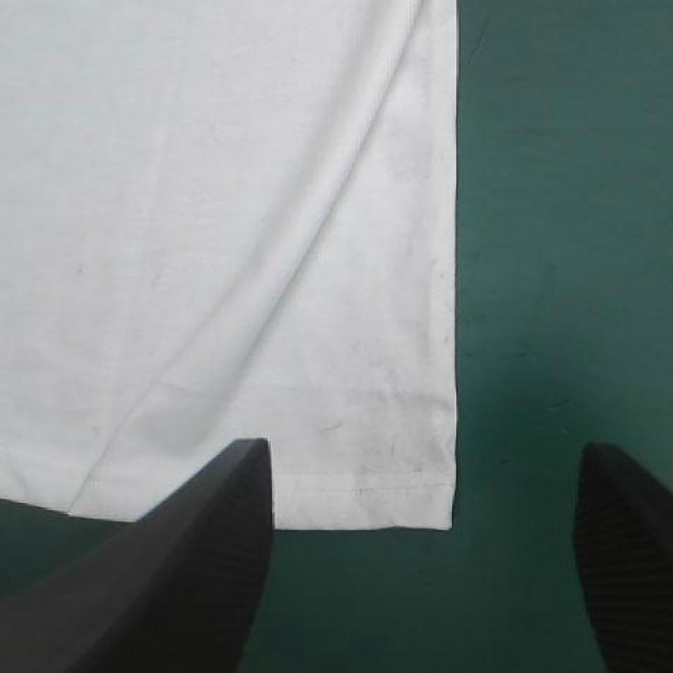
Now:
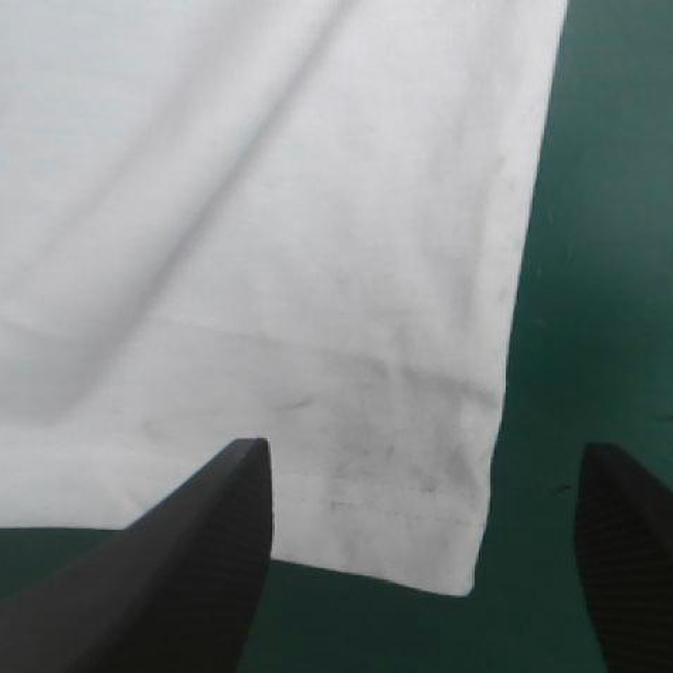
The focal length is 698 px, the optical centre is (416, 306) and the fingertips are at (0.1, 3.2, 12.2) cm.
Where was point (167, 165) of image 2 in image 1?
[251, 290]
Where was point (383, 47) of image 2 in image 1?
[364, 212]
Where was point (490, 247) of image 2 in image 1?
[435, 312]
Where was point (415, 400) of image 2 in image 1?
[404, 413]
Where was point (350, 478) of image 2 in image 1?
[370, 472]
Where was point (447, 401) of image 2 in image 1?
[423, 410]
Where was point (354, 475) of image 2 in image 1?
[372, 469]
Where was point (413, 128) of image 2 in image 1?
[384, 252]
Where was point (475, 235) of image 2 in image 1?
[426, 307]
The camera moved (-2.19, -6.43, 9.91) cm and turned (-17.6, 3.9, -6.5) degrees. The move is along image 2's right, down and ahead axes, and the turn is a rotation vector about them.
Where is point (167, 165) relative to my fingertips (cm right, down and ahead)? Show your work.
In image 1: (251, 290)
Lens distortion: small
Corrected for the turn = (251, 290) rotated by (17.6, -3.9, 6.5) degrees = (204, 41)
Disparity in y = 41 - 165 = -124 px
Pixels from centre = 41 - 306 = -265 px
Depth = (focal length * move down - pixels from centre * move ahead) / disparity = (698 * (-6.43) - (-265) * 9.91) / (-124) = (-4488.14 - (-2626.15)) / (-124) = -1861.99 / (-124) = 15.0 cm
Right of the camera = (x - centre x) * depth / focal length = (167 - 416) * 15.0 / 698 = -5.4 cm
Down from the camera = (y - centre y) * depth / focal length = (165 - 306) * 15.0 / 698 = -3.0 cm
From the fingertips = (right, down, depth) - fingertips = (-5.4, -3.0, 15.0) - (0.1, 3.2, 12.2) = (-5.5, -6.2, 2.8) cm
Between the fingers? no
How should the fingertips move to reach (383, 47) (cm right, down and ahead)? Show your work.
In image 1: (364, 212)
Lens distortion: small
Corrected for the turn = (364, 212) rotated by (17.6, -3.9, 6.5) degrees = (333, -34)
Disparity in y = -34 - 47 = -81 px
Pixels from centre = -34 - 306 = -340 px
Depth = (focal length * move down - pixels from centre * move ahead) / disparity = (698 * (-6.43) - (-340) * 9.91) / (-81) = (-4488.14 - (-3369.4)) / (-81) = -1118.74 / (-81) = 13.8 cm
Right of the camera = (x - centre x) * depth / focal length = (383 - 416) * 13.8 / 698 = -0.7 cm
Down from the camera = (y - centre y) * depth / focal length = (47 - 306) * 13.8 / 698 = -5.1 cm
From the fingertips = (right, down, depth) - fingertips = (-0.7, -5.1, 13.8) - (0.1, 3.2, 12.2) = (-0.8, -8.3, 1.6) cm
Between the fingers? no
